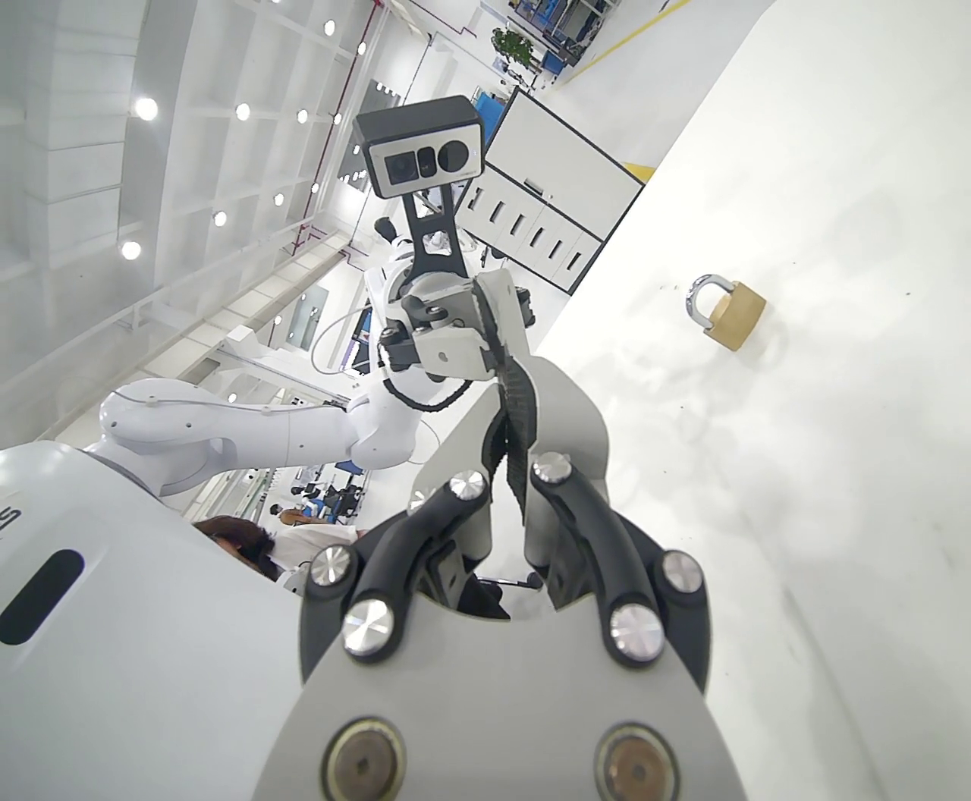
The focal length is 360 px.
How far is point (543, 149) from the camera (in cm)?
179.8
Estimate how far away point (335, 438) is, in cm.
53.0
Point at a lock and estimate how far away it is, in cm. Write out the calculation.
Pixel: (735, 314)
Edges: (705, 333), (739, 281)
Size in the image = sqrt((739 - 705)^2 + (333 - 281)^2) = 62 px
True size ≈ 4.4 cm
Distance from the camera = focal length * true size / size in the image = 360 * 4.4 / 62 = 25.5 cm
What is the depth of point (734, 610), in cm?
20.0
